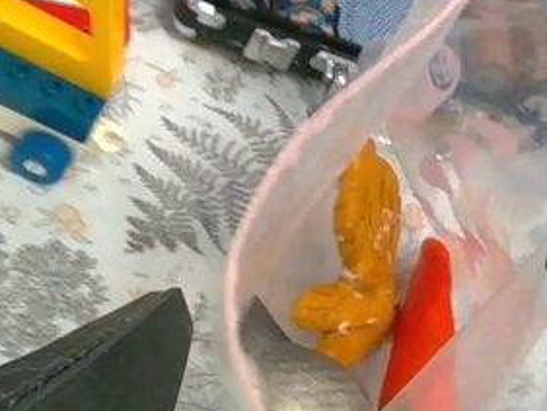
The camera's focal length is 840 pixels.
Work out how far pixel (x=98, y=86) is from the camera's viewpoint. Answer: 42.5 cm
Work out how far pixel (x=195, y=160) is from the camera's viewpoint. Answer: 49.3 cm
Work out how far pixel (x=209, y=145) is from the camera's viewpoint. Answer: 50.2 cm
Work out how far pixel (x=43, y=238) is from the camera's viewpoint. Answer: 43.7 cm
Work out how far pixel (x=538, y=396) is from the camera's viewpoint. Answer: 23.0 cm
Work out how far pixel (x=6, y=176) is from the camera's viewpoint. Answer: 44.6 cm
